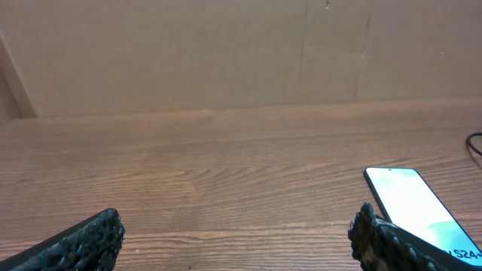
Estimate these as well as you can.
Q1. If the end effector travels 350 millimeters straight along where it's pointed, does it stop short of the phone? Yes or no?
A1. No.

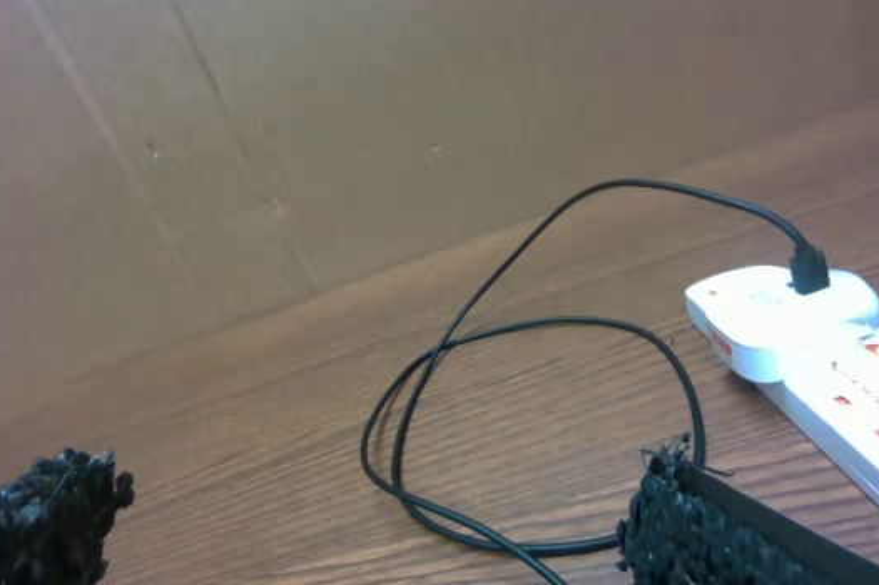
Q2. If the end effector travels 250 millimeters straight along where it's pointed, does it stop short of the white adapter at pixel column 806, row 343? Yes or no?
A2. No.

